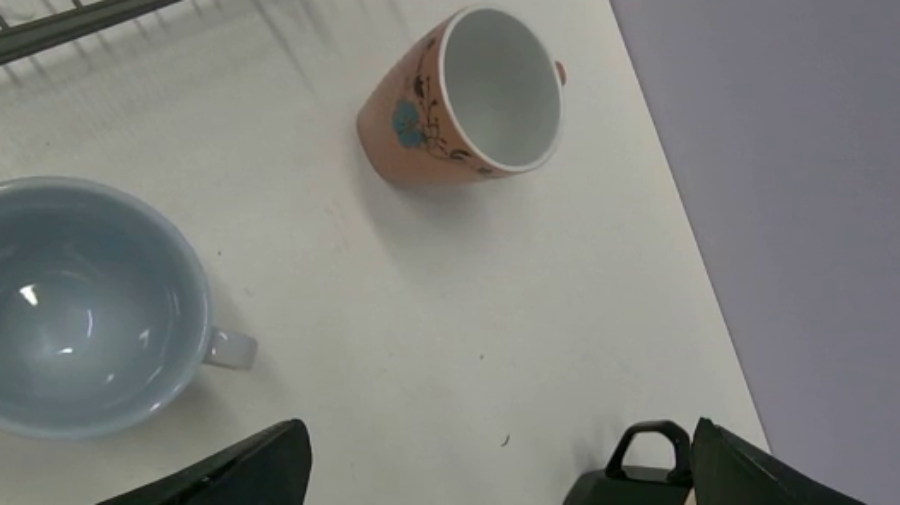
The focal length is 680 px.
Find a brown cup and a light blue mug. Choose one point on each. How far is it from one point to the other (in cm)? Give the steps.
Brown cup: pixel (471, 59), depth ≈ 35.5 cm
Light blue mug: pixel (88, 331), depth ≈ 28.0 cm
Gap in the image plane ≈ 21.4 cm
Depth gap = 35.5 - 28.0 = 7.5 cm
Straight-line distance = √(gap in the image plane² + depth gap²) = √(21.4² + 7.5²) = 22.7 cm
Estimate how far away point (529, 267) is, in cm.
48.1
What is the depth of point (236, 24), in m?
0.345
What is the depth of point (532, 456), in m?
0.483
